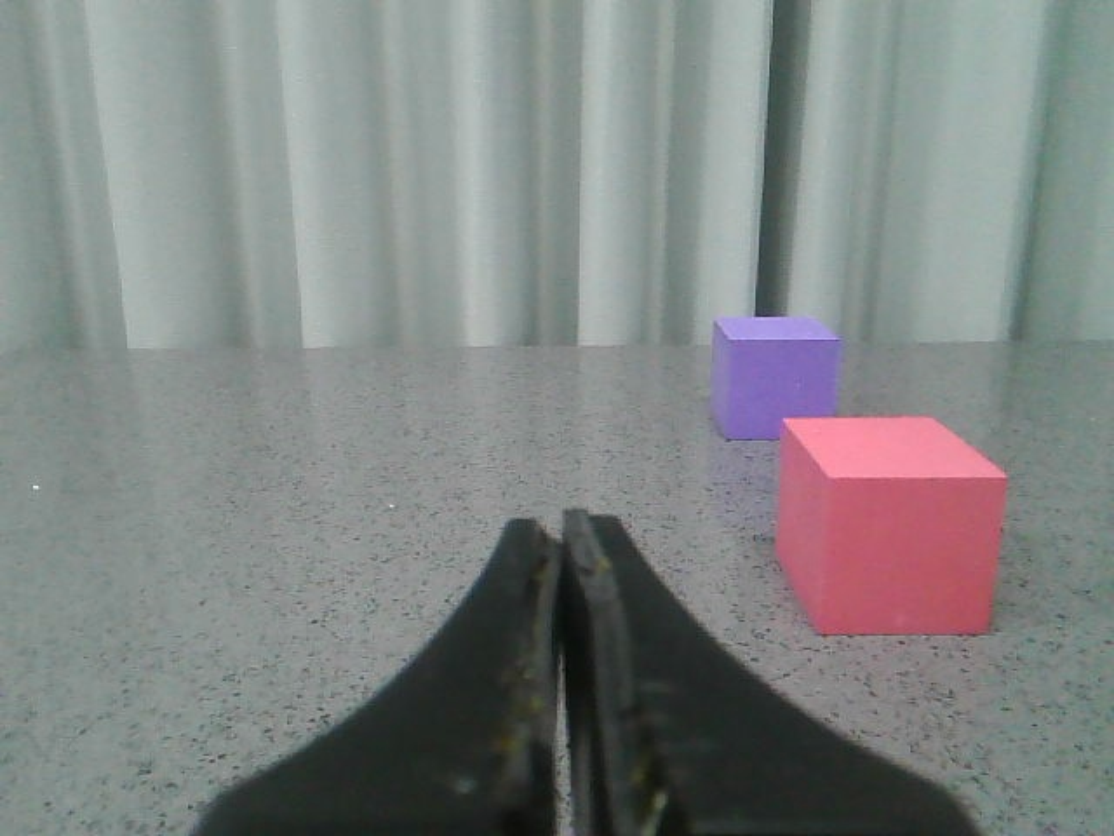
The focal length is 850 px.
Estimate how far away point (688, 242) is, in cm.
72.1
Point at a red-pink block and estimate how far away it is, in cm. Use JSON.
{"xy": [892, 505], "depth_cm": 29.1}
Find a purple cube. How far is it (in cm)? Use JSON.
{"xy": [775, 364], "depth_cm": 48.1}
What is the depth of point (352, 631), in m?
0.310
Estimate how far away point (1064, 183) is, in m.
0.718
